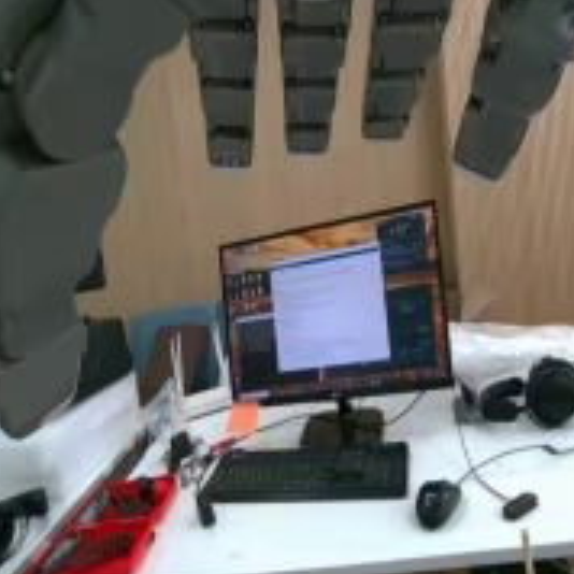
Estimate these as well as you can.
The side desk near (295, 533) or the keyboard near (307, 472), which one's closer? the side desk
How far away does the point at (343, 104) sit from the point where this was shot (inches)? ~98.3 inches
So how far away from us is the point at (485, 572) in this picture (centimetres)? ~88.7 centimetres
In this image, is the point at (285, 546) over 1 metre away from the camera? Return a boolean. false
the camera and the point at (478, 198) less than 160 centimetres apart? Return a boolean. false
